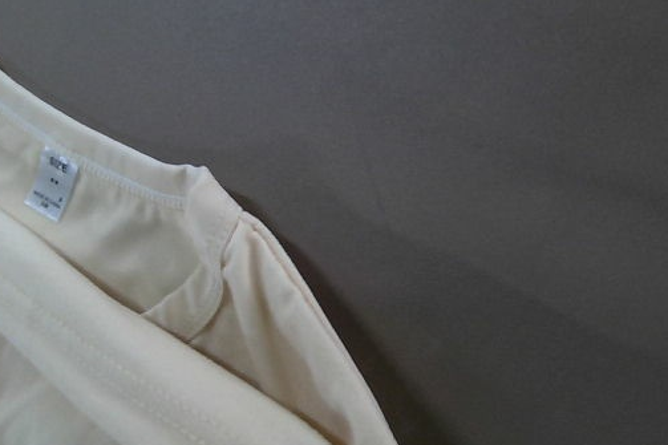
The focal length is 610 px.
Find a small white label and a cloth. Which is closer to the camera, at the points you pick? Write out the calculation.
Small white label: at (48, 195), depth ≈ 25.5 cm
Cloth: at (146, 408), depth ≈ 20.3 cm
Compare the depths: 20.3 < 25.5
Closer to the camera: cloth
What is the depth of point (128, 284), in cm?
23.9
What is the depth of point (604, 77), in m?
0.18
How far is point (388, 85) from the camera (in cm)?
20.2
